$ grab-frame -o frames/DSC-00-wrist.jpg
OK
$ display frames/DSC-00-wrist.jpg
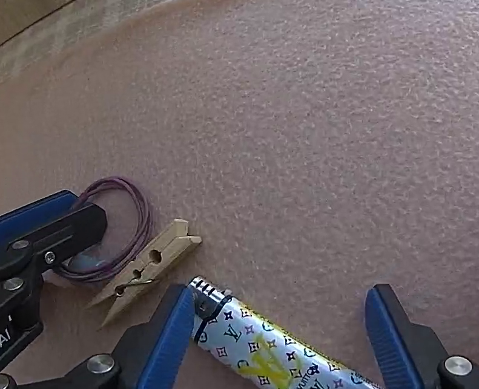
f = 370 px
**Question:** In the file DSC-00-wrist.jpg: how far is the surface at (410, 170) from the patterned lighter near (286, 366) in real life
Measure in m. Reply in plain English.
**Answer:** roughly 0.08m

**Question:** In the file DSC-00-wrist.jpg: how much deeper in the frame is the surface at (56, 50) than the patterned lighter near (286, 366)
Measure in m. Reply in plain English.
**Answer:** 0.11m, approximately.

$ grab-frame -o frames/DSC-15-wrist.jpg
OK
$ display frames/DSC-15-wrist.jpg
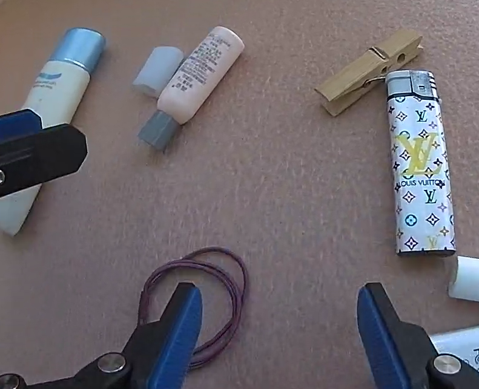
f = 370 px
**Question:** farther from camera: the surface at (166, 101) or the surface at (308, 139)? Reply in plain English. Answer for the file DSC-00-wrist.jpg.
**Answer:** I'd go with the surface at (166, 101).

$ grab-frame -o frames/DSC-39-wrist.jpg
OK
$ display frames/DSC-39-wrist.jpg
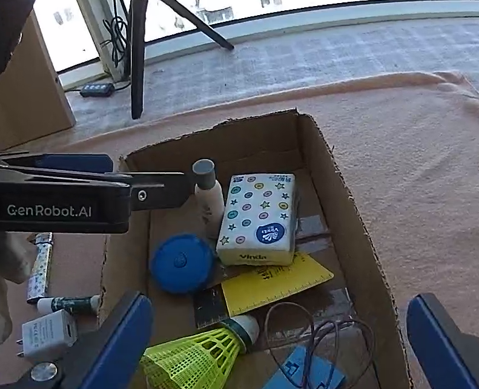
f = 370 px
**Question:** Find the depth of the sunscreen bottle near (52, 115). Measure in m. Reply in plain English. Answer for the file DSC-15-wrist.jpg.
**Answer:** About 0.21m from the camera.

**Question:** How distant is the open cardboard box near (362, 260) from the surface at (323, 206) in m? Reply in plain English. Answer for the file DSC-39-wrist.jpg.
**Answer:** About 0.09m.

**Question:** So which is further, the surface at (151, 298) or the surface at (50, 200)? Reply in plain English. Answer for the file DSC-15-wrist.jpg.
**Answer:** The surface at (50, 200) is further.

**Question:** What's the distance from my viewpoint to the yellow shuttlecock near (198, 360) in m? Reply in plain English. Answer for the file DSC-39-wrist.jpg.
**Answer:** 0.20m from the camera.

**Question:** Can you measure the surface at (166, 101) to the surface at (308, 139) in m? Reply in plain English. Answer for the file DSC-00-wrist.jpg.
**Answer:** About 0.07m.

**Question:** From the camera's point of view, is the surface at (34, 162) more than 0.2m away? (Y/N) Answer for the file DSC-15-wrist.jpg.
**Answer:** N.

